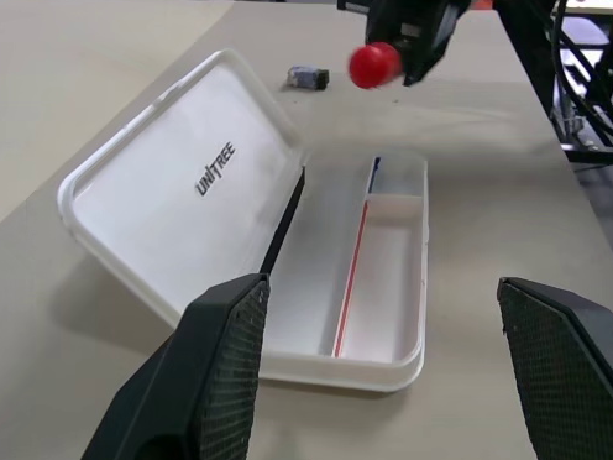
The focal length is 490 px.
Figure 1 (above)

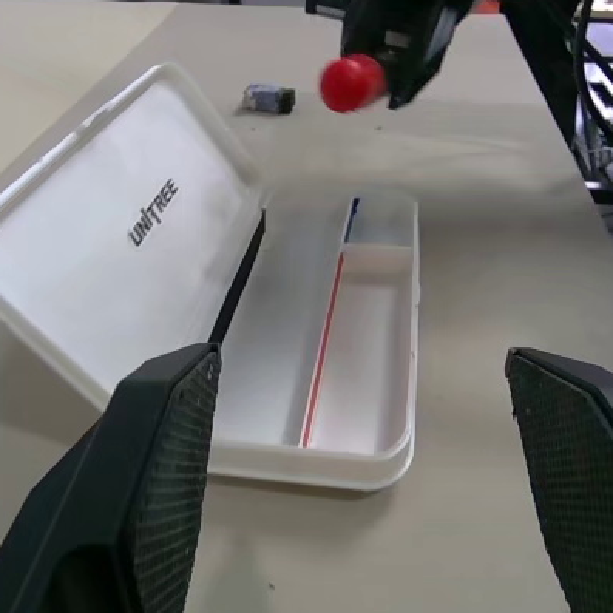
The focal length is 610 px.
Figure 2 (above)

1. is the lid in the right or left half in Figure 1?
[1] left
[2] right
1
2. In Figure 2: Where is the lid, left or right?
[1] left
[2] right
1
